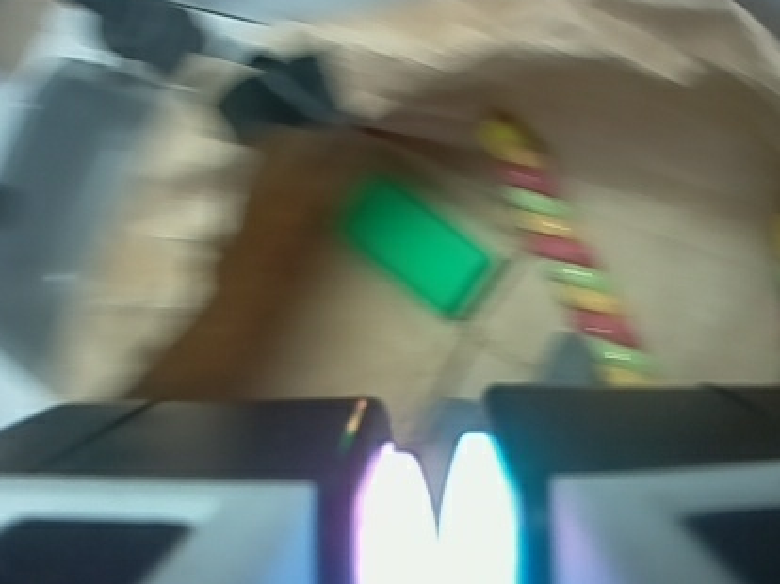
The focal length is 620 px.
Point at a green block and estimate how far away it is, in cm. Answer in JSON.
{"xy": [389, 223], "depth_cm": 24.7}
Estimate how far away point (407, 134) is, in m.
0.265
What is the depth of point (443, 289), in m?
0.234
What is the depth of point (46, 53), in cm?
38.2
